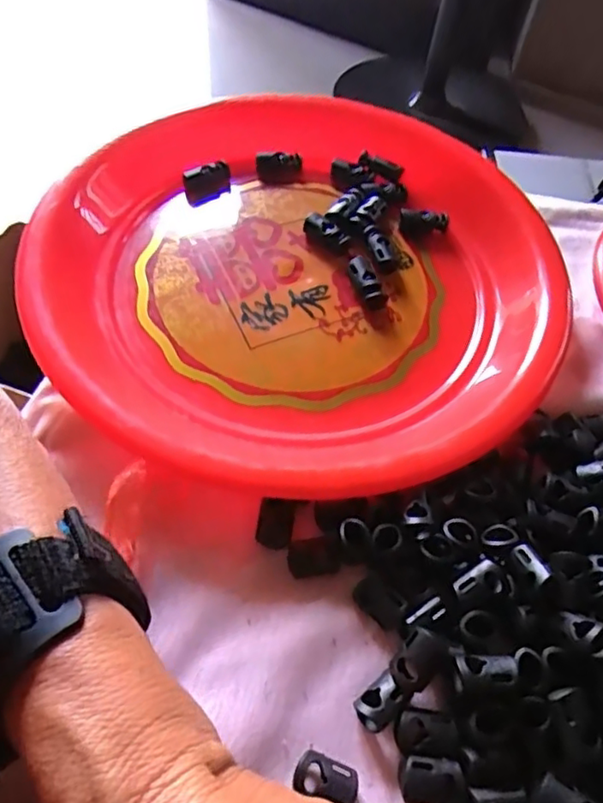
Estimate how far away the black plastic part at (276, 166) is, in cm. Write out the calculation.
Edge pixels: (255, 167), (302, 167)
Physical size ≈ 2.8 cm
Apparent size = 302 − 255 = 47 px
Focal length ≈ 610 px
Depth = focal length × physical size / apparent size = 610 × 2.8 / 47 = 36.3 cm
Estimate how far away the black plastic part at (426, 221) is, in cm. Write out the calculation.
Edge pixels: (398, 222), (447, 227)
Physical size ≈ 2.8 cm
Apparent size = √((447 − 398)² + (227 − 222)²) = 49 px
Depth = focal length × physical size / apparent size = 610 × 2.8 / 49 = 34.9 cm
